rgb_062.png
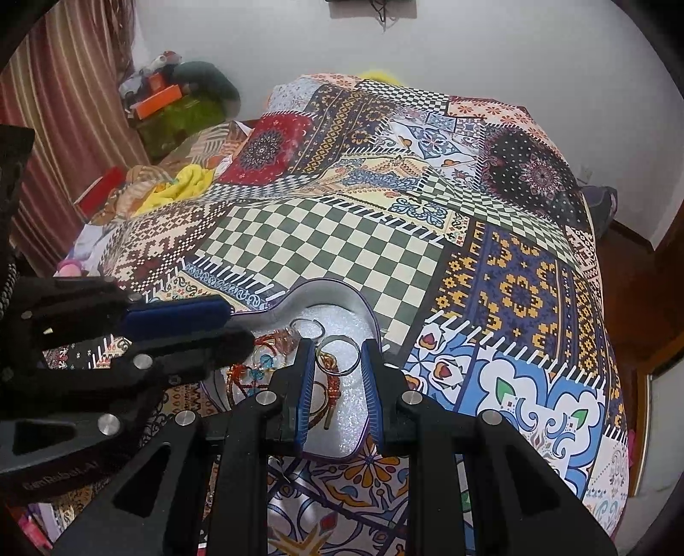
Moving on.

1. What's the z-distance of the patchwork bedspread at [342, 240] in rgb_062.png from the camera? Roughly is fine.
The z-distance from the camera to the patchwork bedspread at [342, 240] in rgb_062.png is 8in.
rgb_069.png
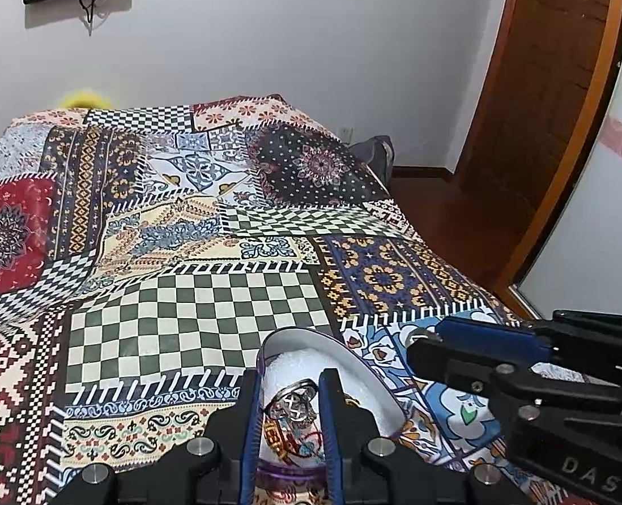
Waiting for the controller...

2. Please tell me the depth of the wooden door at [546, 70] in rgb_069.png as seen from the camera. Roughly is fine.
The depth of the wooden door at [546, 70] in rgb_069.png is 53in.
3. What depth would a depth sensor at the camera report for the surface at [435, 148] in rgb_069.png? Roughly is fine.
The range from the camera to the surface at [435, 148] in rgb_069.png is 80in.
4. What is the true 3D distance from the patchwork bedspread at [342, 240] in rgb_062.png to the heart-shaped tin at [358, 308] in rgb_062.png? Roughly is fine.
The distance of the patchwork bedspread at [342, 240] in rgb_062.png from the heart-shaped tin at [358, 308] in rgb_062.png is about 3in.
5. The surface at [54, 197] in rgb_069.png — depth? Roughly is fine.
The surface at [54, 197] in rgb_069.png is at a depth of 17in.
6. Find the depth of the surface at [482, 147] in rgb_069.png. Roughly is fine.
Relative to the camera, the surface at [482, 147] in rgb_069.png sits at a depth of 73in.
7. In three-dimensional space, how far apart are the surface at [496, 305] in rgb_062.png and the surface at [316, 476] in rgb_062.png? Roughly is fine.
distance from the surface at [496, 305] in rgb_062.png to the surface at [316, 476] in rgb_062.png is roughly 7in
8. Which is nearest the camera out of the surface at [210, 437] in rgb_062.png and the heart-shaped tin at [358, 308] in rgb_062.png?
From the camera's viewpoint, the closer of the surface at [210, 437] in rgb_062.png and the heart-shaped tin at [358, 308] in rgb_062.png is the surface at [210, 437] in rgb_062.png.
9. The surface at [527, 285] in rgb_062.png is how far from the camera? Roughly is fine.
From where the picture was taken, the surface at [527, 285] in rgb_062.png is about 7in away.
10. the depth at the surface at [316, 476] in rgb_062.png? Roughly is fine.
The camera's distance to the surface at [316, 476] in rgb_062.png comes out to 4in.
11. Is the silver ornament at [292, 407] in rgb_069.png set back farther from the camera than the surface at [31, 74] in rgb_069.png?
no
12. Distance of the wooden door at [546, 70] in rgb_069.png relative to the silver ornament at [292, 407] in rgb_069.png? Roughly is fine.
The silver ornament at [292, 407] in rgb_069.png and the wooden door at [546, 70] in rgb_069.png are 80in apart.
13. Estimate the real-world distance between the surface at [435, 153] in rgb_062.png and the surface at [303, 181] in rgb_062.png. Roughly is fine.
Taking depth into account, the surface at [435, 153] in rgb_062.png and the surface at [303, 181] in rgb_062.png are 10in apart.
